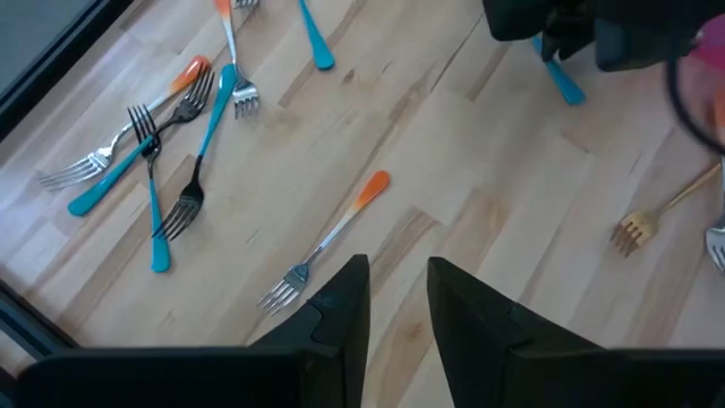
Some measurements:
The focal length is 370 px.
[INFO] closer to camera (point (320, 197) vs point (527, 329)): point (527, 329)
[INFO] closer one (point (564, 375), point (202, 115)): point (564, 375)
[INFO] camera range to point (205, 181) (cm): 37.3
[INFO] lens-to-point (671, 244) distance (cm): 33.6
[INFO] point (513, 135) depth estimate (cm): 36.9
